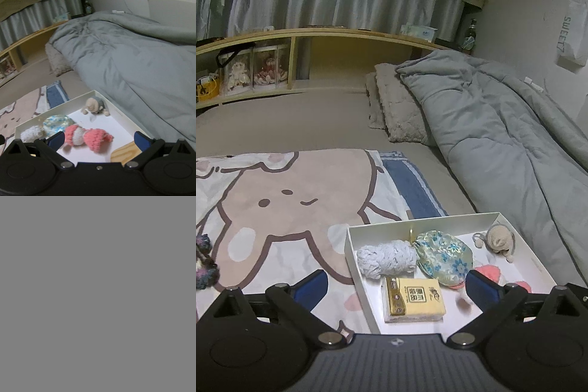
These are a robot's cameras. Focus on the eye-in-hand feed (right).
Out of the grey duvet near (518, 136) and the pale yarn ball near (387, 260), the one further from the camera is the grey duvet.
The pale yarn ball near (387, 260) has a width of 4.4 centimetres.
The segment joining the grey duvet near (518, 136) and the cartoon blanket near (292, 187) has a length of 58.0 centimetres.
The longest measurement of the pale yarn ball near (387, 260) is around 8.0 centimetres.
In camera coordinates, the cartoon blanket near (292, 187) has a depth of 40.1 centimetres.
